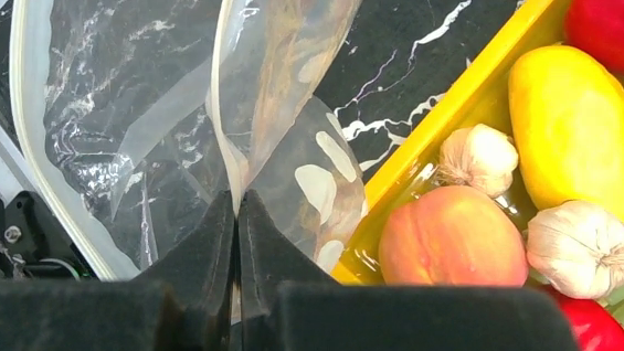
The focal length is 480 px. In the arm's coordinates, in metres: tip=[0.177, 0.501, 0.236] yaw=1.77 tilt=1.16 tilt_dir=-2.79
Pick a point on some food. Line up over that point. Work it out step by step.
Food: pixel (574, 129)
Where the gripper would land: (324, 235)
Error right in the image ≈ 0.150 m
Error up in the image ≈ 0.049 m
Image right, in the arm's axes = (cos(yaw), sin(yaw)) = (cos(1.77), sin(1.77)) = (-0.198, 0.980)
Image up, in the arm's axes = (-sin(yaw), cos(yaw)) = (-0.980, -0.198)
Move = error right * image right + error up * image up = 0.150 * (-0.198, 0.980) + 0.049 * (-0.980, -0.198) = (-0.078, 0.137) m
Target = tip + move = (0.177, 0.501) + (-0.078, 0.137) = (0.099, 0.638) m
Distance to move = sqrt((-0.078)^2 + 0.137^2) = 0.158 m
Lined up already (within 0.02 m)? 0.158 >= 0.02, so no
